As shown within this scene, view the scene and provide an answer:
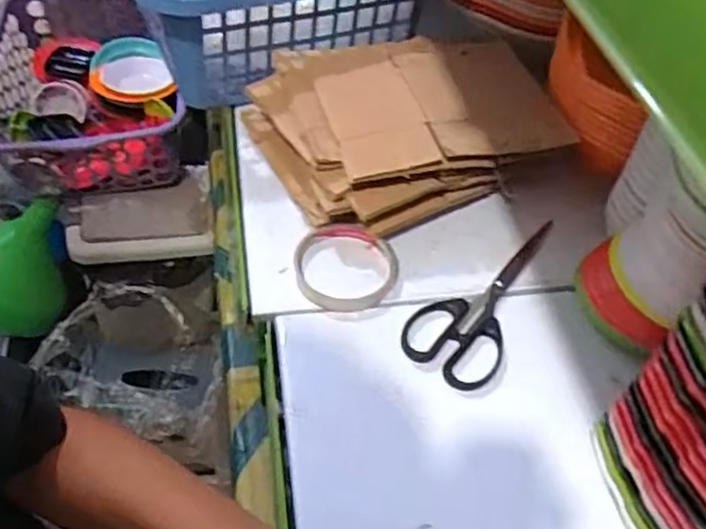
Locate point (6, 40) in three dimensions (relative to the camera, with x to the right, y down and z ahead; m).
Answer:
(-0.599, -0.387, 1.144)

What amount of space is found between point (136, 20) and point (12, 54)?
0.249 meters

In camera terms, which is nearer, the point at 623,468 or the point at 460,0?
the point at 623,468

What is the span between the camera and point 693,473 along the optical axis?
35.7cm

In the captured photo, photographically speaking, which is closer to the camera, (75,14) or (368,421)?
(368,421)

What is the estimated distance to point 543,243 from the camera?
23.03 inches

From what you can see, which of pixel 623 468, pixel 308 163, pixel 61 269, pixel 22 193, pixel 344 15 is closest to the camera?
pixel 623 468

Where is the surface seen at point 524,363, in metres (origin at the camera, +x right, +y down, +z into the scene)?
(0.129, 0.075, 0.506)

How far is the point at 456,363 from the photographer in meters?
0.495

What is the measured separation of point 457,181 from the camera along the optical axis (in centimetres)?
57.0

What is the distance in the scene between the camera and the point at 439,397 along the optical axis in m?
0.479

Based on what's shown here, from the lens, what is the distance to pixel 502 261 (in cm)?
56.6

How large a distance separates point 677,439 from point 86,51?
120.1 cm

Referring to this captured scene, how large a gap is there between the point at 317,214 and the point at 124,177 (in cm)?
60.4

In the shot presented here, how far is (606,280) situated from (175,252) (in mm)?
728

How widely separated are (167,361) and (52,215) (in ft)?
1.022

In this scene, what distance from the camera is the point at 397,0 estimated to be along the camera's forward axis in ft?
2.123

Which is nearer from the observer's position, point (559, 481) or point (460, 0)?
point (559, 481)

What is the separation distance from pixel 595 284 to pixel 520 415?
121mm

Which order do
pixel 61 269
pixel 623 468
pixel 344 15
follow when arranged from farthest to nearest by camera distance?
pixel 61 269 → pixel 344 15 → pixel 623 468

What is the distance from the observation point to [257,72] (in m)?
0.653

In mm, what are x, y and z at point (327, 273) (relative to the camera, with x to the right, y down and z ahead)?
(-21, 8, 547)

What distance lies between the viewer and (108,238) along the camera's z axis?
3.418 feet
